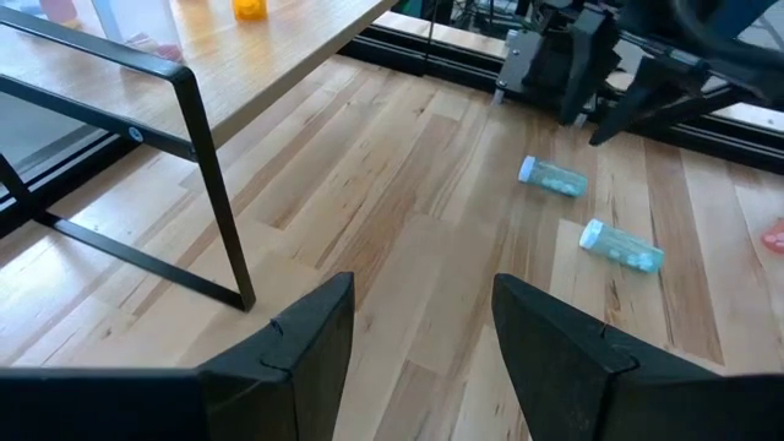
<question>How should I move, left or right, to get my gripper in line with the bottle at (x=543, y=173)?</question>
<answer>right</answer>
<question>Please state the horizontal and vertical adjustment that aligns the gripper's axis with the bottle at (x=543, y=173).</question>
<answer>right by 139mm and down by 33mm</answer>
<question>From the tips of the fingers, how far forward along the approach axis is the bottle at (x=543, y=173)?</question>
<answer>299mm</answer>
